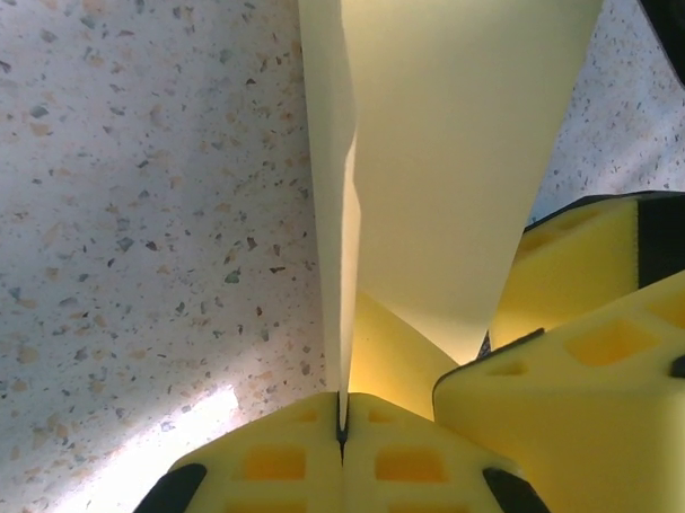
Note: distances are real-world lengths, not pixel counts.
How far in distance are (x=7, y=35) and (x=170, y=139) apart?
35mm

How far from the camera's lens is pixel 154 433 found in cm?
10.8

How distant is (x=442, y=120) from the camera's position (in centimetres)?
13.4

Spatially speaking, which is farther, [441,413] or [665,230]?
[665,230]

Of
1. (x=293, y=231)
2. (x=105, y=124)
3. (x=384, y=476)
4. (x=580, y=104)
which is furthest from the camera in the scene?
(x=580, y=104)

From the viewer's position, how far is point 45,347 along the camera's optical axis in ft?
0.31

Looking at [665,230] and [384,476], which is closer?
[384,476]

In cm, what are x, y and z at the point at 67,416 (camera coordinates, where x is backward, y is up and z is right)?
(-9.8, -3.6, -6.3)

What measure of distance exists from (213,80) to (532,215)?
12.2cm

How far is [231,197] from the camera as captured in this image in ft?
0.36

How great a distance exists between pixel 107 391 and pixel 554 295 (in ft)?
0.36

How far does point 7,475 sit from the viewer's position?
0.308 ft

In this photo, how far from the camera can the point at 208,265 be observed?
110mm

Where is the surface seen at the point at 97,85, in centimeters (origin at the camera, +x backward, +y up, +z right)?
(-9.4, 3.7, -5.3)

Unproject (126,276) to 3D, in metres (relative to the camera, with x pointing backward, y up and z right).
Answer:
(-0.101, -0.005, -0.050)

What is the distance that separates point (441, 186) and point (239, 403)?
86mm

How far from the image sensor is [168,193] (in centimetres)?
10.3

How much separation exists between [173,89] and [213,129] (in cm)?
1.2

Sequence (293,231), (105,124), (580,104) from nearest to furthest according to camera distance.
(105,124) < (293,231) < (580,104)

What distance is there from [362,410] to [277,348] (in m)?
0.05

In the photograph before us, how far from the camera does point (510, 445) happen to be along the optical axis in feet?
0.22

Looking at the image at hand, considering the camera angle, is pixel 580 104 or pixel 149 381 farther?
pixel 580 104

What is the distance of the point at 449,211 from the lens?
136 mm
